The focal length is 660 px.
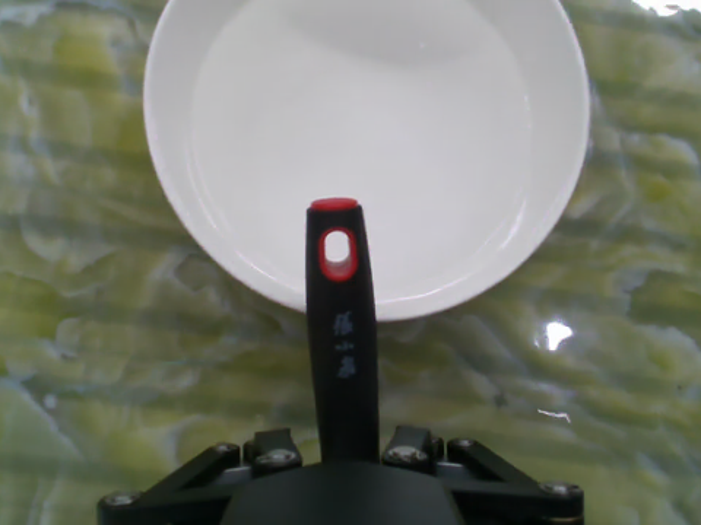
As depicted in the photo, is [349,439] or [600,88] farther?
[600,88]

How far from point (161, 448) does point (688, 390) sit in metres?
0.279

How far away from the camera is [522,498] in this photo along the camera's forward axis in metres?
0.130

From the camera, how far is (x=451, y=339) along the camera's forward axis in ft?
1.147

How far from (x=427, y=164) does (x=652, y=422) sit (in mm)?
183

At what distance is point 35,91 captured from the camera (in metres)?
0.344

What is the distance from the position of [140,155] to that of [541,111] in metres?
0.202

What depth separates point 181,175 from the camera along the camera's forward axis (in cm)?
27.5

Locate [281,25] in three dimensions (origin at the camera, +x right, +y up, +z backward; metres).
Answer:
(-0.034, 0.116, -0.321)

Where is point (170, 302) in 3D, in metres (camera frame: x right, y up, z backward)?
(-0.093, -0.021, -0.341)

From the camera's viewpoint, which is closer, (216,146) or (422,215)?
(216,146)

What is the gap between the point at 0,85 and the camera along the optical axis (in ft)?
1.126

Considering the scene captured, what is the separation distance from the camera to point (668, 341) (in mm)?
357

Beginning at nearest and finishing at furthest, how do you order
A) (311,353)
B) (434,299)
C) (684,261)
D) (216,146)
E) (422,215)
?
(311,353), (434,299), (216,146), (422,215), (684,261)

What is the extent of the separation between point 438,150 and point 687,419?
19.6cm

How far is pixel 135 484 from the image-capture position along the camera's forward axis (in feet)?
1.096

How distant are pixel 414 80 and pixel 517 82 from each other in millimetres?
52

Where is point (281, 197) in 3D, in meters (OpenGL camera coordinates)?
(-0.034, 0.031, -0.319)

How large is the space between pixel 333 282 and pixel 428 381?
135mm

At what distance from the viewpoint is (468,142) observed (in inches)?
12.81

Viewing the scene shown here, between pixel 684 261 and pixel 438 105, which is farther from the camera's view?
pixel 684 261

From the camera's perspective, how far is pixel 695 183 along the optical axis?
1.193ft

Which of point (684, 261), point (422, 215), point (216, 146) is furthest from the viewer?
point (684, 261)
